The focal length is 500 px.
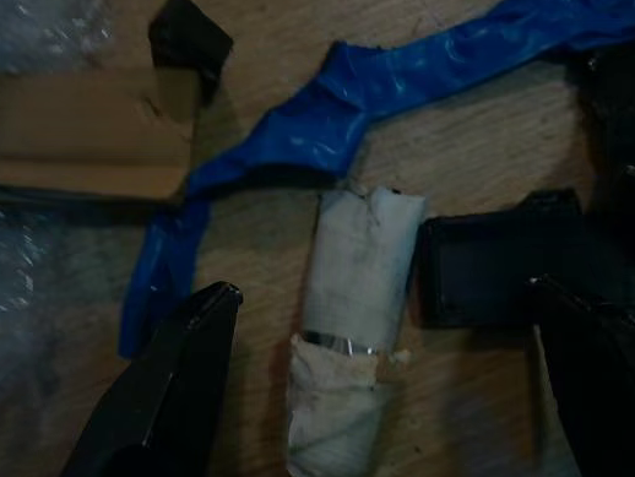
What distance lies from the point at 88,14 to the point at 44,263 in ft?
0.229

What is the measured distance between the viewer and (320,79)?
0.132 m

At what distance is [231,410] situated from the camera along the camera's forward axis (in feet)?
0.407

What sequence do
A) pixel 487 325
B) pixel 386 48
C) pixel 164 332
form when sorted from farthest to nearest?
pixel 386 48 → pixel 487 325 → pixel 164 332

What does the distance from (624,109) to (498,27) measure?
0.039 meters

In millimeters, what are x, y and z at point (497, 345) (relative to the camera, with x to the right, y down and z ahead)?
(42, 25, 115)

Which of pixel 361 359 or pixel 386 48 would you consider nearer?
pixel 361 359

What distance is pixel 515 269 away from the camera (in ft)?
0.362

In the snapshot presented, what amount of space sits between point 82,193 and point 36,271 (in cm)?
2.9

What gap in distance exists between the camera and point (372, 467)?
4.54 inches

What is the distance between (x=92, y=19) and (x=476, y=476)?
155 millimetres

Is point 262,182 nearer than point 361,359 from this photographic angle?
No

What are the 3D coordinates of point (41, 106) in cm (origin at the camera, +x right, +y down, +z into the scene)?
(-7.0, -3.4, 13.1)

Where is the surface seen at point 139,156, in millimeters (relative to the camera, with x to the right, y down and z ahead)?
(-44, -20, 127)

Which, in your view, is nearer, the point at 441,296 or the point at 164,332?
the point at 164,332

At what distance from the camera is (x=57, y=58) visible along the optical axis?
0.139 meters

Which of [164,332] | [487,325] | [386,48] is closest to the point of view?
[164,332]

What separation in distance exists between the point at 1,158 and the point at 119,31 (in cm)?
5.1

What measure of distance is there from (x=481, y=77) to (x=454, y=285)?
5.6cm

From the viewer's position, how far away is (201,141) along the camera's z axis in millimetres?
142

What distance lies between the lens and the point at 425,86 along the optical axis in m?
0.130

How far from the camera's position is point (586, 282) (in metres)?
0.106

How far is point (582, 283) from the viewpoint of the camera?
10.6 cm
